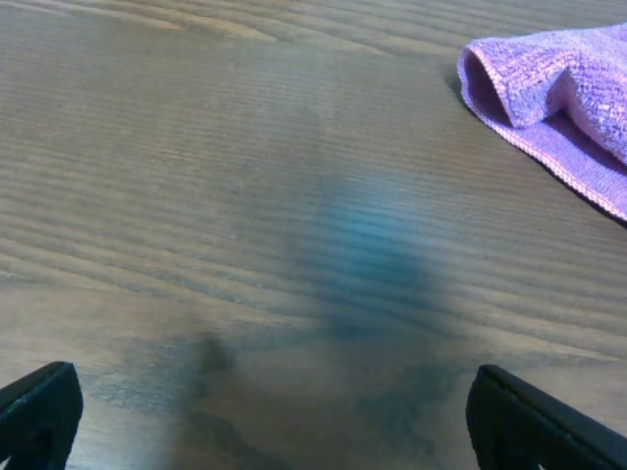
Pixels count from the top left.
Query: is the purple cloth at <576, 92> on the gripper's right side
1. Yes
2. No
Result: 1. Yes
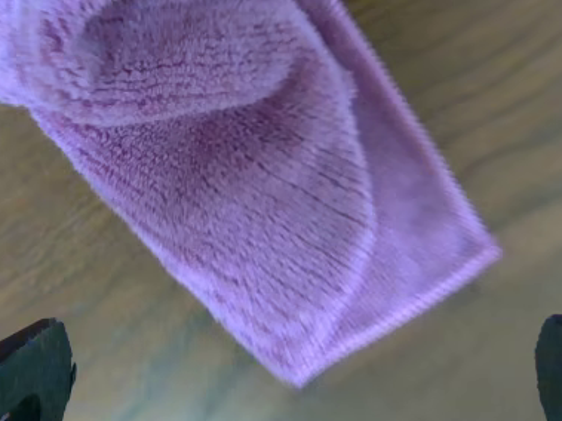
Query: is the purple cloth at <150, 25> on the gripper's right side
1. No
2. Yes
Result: 1. No
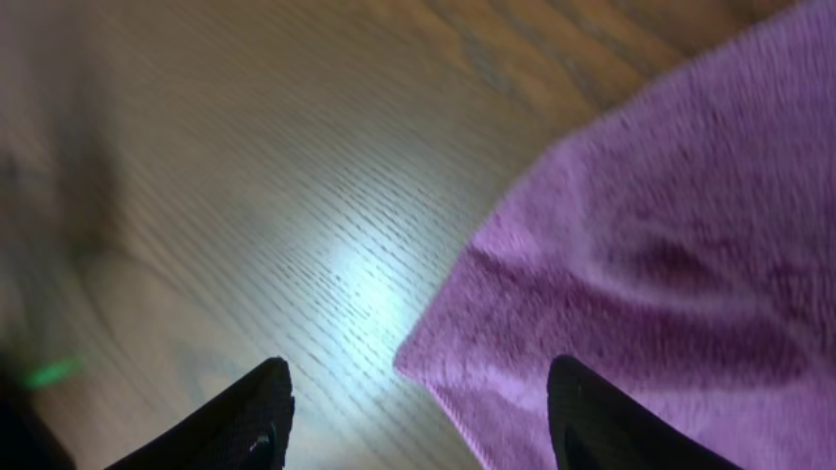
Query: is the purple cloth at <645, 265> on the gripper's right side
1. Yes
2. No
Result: 1. Yes
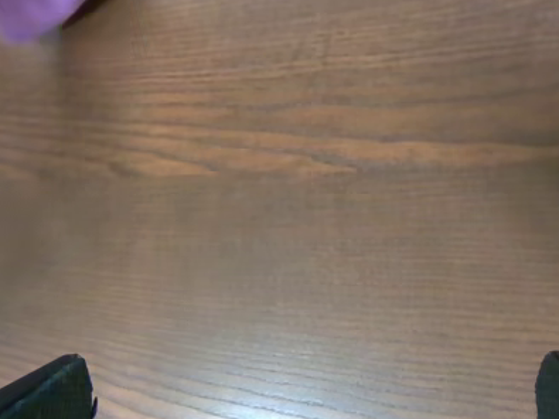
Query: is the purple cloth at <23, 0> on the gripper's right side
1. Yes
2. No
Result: 2. No
